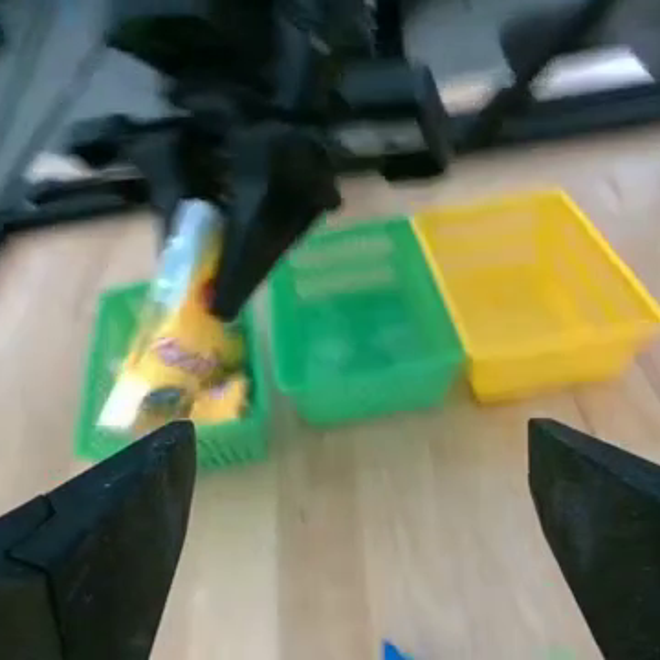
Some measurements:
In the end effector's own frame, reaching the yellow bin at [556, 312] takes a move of 17.3 cm to the right, 7.5 cm down and 31.2 cm forward.
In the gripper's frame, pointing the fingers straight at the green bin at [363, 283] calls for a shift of 3.8 cm to the right and 6.7 cm down.
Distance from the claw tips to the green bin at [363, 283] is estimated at 37.0 cm.
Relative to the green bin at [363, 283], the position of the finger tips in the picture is lower.
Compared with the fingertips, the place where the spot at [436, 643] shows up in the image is lower.
